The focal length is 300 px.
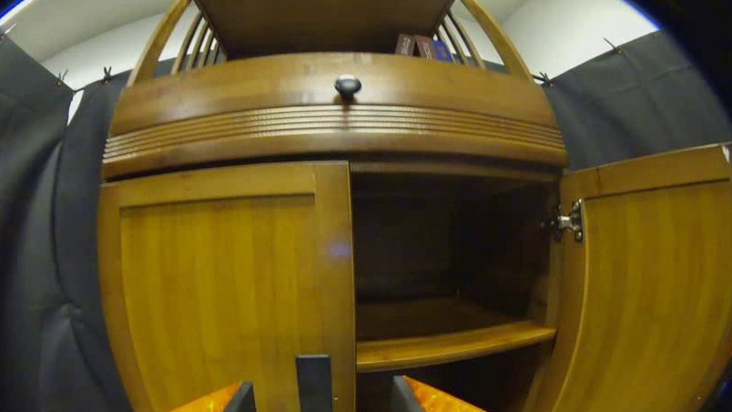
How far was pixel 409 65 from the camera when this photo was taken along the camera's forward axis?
1.010 feet

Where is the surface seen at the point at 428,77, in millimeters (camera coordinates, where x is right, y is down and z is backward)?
(76, -170, -306)

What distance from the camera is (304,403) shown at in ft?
0.666

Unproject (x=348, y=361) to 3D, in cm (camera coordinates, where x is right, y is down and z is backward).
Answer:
(-1.3, 16.7, -24.1)

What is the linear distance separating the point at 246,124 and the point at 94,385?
3.480ft

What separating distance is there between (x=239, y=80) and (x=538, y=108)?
367 mm

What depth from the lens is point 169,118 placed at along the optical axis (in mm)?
258

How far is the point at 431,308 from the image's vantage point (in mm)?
471

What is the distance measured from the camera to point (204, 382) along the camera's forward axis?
21.4 cm

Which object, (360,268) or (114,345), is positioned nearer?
(114,345)

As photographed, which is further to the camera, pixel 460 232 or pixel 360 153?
pixel 460 232

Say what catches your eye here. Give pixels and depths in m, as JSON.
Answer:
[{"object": "brown wooden double-door shoe cabinet", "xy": [323, 283], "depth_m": 0.253}]

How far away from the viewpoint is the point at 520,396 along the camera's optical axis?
13.10 inches

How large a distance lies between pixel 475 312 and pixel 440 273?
19.9 centimetres

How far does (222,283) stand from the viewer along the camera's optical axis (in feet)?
0.779

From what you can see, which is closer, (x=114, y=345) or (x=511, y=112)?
(x=114, y=345)

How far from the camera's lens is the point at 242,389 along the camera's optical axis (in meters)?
0.110

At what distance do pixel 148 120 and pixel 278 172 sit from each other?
0.183 m
